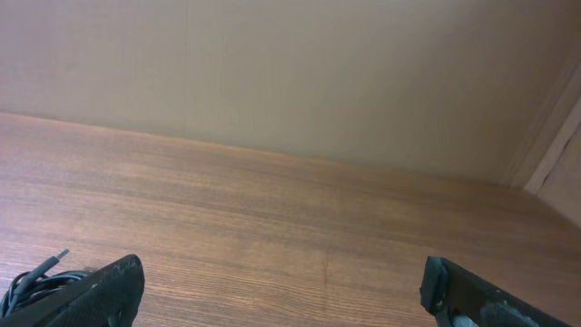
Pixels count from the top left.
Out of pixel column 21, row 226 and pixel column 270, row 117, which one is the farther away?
pixel column 270, row 117

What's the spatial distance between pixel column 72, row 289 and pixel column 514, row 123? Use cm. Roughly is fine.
~75 cm

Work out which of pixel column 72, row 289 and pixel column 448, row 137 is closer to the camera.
pixel column 72, row 289

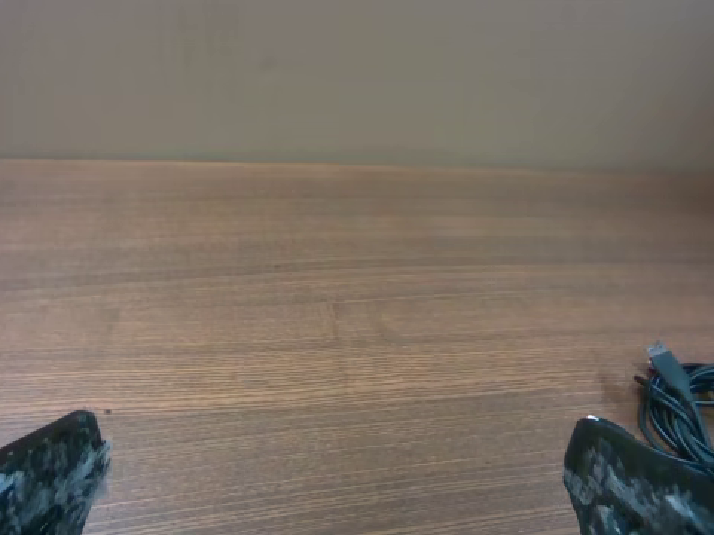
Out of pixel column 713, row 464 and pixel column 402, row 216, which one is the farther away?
pixel column 402, row 216

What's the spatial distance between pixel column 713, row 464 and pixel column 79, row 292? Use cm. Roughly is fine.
~44 cm

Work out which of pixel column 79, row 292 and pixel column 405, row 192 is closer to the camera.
pixel column 79, row 292

